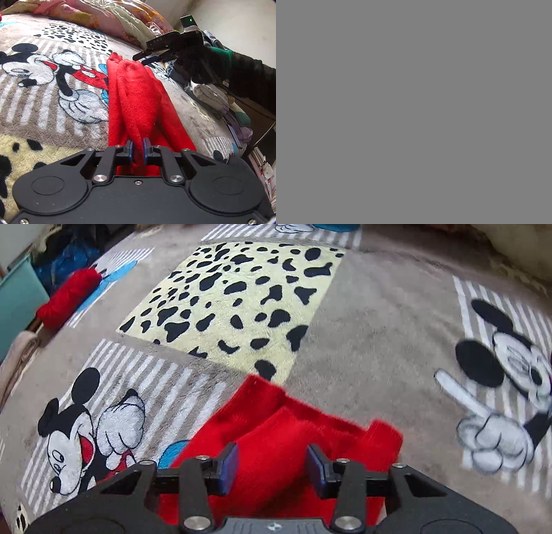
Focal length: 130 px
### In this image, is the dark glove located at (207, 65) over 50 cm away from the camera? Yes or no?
no

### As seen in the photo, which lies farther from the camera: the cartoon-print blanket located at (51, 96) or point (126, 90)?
point (126, 90)

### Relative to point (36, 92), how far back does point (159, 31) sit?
about 66.8 cm

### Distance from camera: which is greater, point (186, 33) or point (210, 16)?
point (210, 16)

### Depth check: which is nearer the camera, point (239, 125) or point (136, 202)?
point (136, 202)

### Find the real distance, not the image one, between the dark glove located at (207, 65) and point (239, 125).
about 64.3 cm

